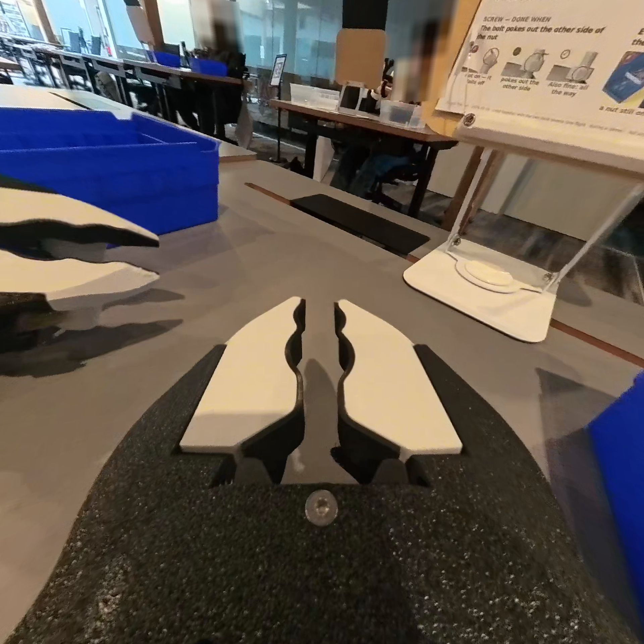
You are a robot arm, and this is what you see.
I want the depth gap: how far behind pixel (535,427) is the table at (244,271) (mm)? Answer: 108 mm
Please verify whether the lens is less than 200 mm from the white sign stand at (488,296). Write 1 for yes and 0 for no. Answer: 0
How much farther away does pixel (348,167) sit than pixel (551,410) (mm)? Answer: 1838 mm
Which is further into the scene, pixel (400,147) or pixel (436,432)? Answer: pixel (400,147)
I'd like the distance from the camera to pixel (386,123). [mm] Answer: 1540 mm
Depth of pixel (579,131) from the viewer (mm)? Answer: 255 mm
